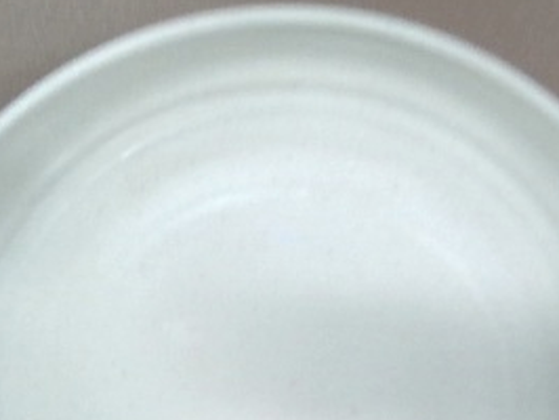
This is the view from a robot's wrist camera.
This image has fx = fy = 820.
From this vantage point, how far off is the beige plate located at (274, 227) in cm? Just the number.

20.5

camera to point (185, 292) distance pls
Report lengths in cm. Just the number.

20.6

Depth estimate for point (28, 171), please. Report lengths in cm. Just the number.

20.0

